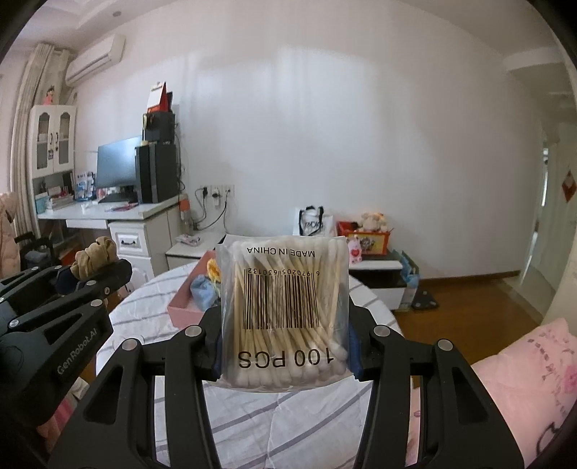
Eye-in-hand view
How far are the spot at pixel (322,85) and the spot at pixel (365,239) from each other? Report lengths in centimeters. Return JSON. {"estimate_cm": 115.4}
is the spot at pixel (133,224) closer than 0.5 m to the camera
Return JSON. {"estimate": false}
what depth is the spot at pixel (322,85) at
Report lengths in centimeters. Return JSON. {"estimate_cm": 133.2}
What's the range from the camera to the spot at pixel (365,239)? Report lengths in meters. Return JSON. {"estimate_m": 1.470}
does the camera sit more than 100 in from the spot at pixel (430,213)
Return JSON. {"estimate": false}
